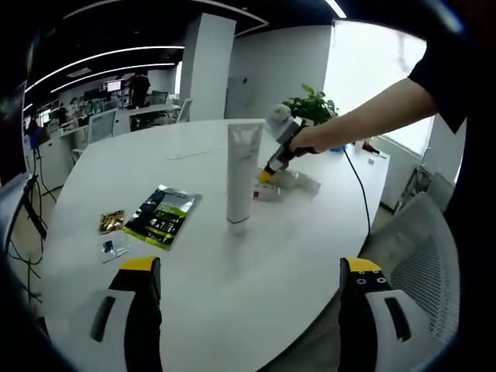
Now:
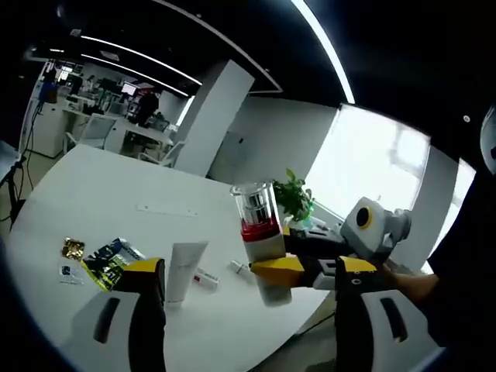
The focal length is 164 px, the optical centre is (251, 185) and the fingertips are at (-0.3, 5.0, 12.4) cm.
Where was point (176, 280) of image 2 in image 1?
[238, 184]
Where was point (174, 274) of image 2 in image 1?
[235, 175]
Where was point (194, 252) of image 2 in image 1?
[254, 135]
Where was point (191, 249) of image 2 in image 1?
[250, 131]
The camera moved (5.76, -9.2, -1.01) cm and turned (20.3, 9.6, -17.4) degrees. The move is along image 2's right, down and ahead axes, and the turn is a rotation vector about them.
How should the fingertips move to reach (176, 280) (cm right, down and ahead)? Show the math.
In image 1: (238, 184)
Lens distortion: too large to triangulate
Depth by eye ≈ 21.7 cm
Right of the camera ≈ -12.3 cm
Down from the camera ≈ 15.6 cm
Offset = (right, down, depth) − fingertips = (-12.3, 15.6, 21.7) − (-0.3, 5.0, 12.4) = (-12.0, 10.6, 9.3) cm
Between the fingers? no
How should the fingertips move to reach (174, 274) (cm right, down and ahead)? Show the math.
In image 1: (235, 175)
Lens distortion: too large to triangulate
Depth by eye ≈ 21.3 cm
Right of the camera ≈ -12.2 cm
Down from the camera ≈ 14.2 cm
Offset = (right, down, depth) − fingertips = (-12.2, 14.2, 21.3) − (-0.3, 5.0, 12.4) = (-11.9, 9.2, 8.9) cm
Between the fingers? no
